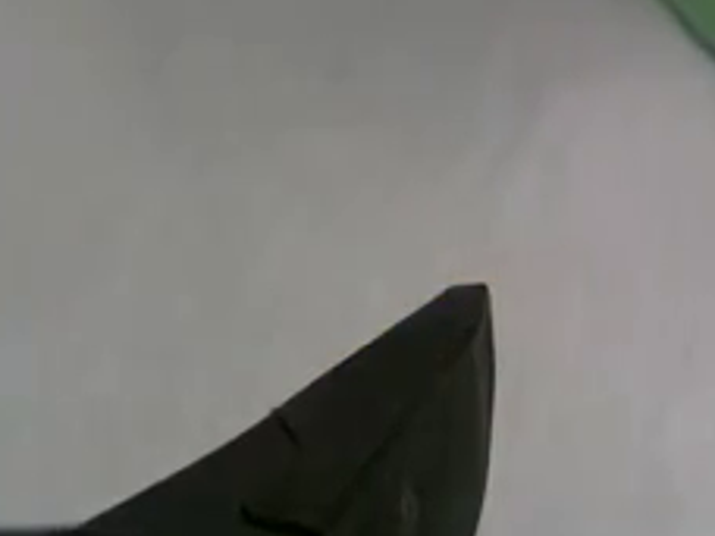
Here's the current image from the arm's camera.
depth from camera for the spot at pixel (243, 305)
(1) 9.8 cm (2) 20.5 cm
(2)

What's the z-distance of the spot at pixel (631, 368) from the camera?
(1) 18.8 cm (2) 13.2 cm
(1)

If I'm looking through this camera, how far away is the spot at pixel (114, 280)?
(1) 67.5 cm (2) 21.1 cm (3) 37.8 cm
(2)

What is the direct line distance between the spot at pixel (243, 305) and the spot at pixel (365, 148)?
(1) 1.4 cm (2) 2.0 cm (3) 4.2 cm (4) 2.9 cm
(3)

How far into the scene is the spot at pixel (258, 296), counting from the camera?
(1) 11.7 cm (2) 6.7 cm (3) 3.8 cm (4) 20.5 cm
(4)

